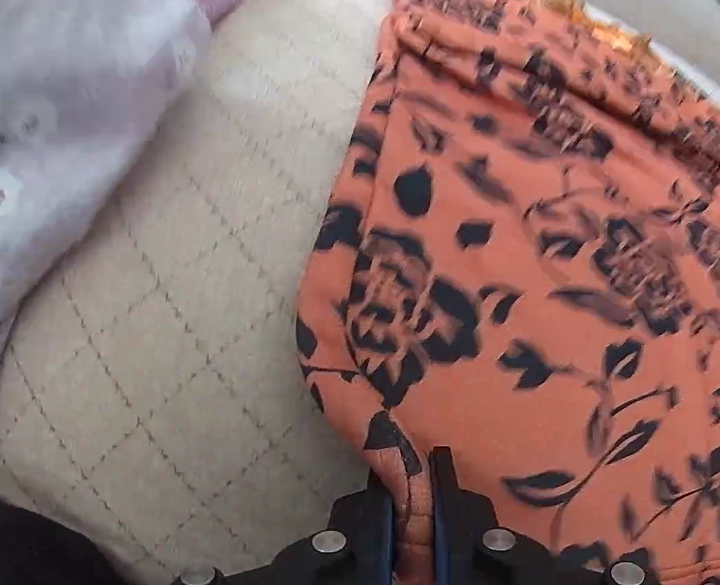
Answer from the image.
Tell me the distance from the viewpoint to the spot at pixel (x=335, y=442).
5.3 in
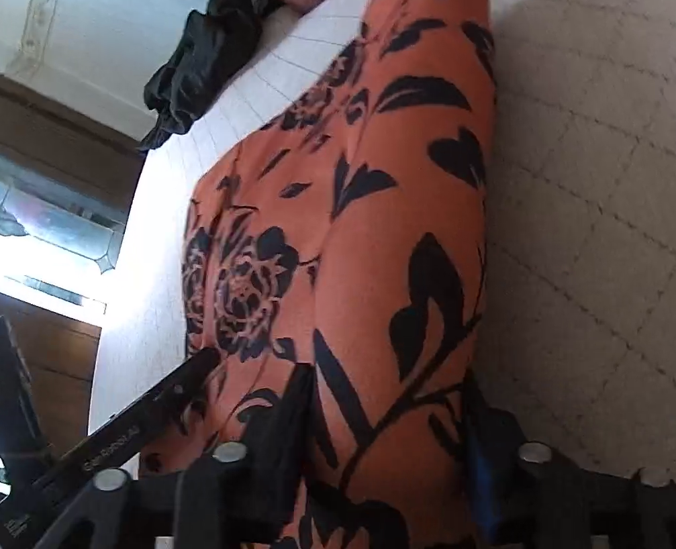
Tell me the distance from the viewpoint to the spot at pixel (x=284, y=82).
16.1 in
